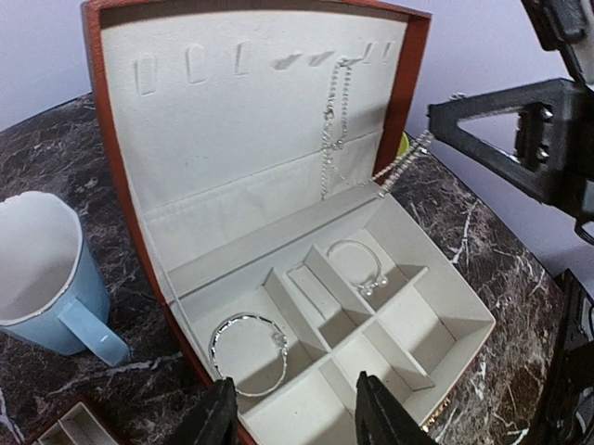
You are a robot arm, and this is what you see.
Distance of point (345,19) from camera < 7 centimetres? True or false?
false
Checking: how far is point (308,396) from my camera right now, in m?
I'd estimate 0.227 metres.
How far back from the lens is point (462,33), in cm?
It's roughly 40.5 centimetres from the lens.
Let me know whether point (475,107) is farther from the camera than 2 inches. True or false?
true
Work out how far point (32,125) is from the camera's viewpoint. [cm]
Depth: 31.0 centimetres.
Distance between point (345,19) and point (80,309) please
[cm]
I get 22.1 centimetres.
